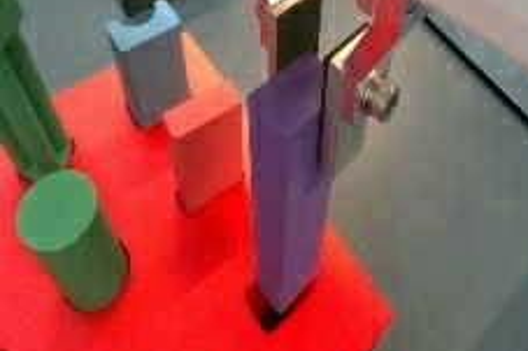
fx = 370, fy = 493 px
What does the purple post measure across, in cm? Answer: 3.2 cm
What's the depth to the purple post, in cm? Answer: 14.3 cm
So how long's the purple post, in cm? Answer: 9.7 cm
